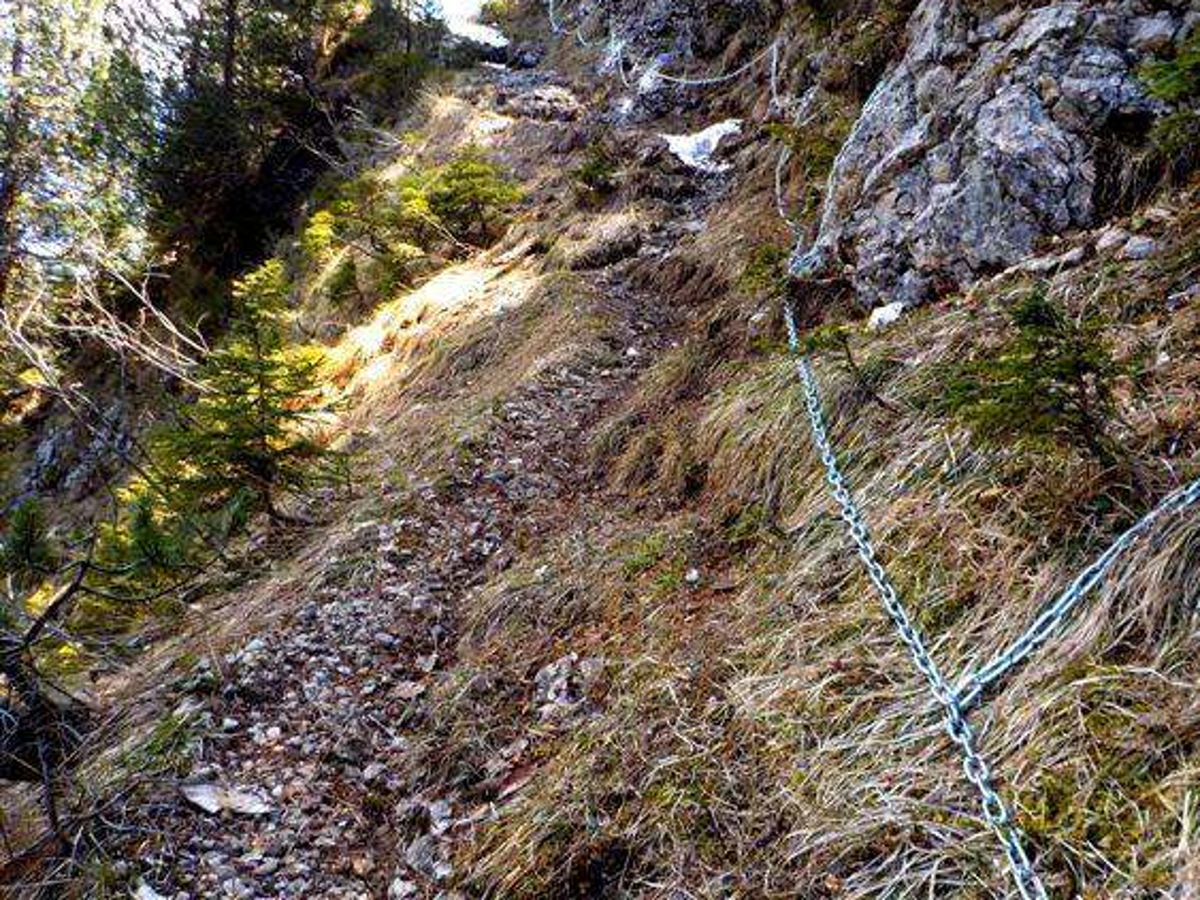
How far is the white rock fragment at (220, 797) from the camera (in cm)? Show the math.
Edges: (183, 797), (266, 801)
True span ≈ 33.6 cm
Apparent span = √((266 − 183)² + (801 − 797)²) = 83 px
Focal length ≈ 730 px
Distance from the camera = focal length × true span / apparent span = 730 × 33.6 / 83 = 295.5 cm
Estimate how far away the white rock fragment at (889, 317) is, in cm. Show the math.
Edges: (867, 323), (907, 306)
True span ≈ 26.9 cm
Apparent span = √((907 − 867)² + (323 − 306)²) = 43 px
Distance from the camera = focal length × true span / apparent span = 730 × 26.9 / 43 = 456.7 cm
